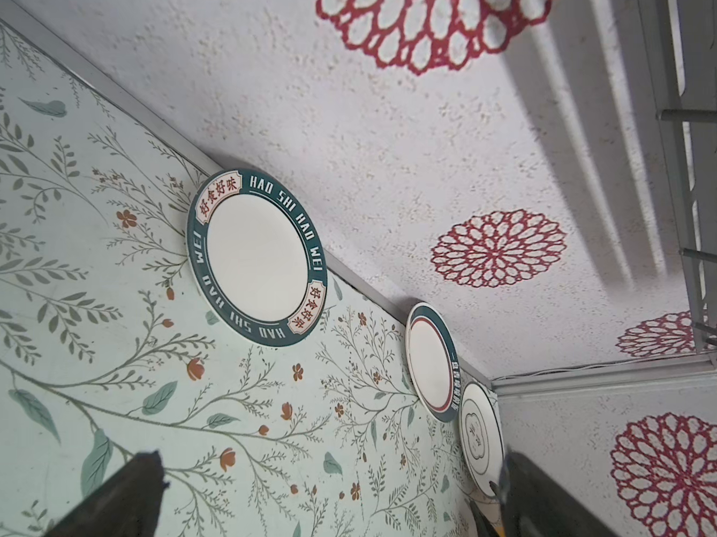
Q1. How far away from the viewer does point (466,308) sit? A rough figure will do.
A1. 0.65 meters.

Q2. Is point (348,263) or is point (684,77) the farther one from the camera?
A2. Point (348,263).

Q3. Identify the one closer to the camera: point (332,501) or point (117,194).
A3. Point (117,194).

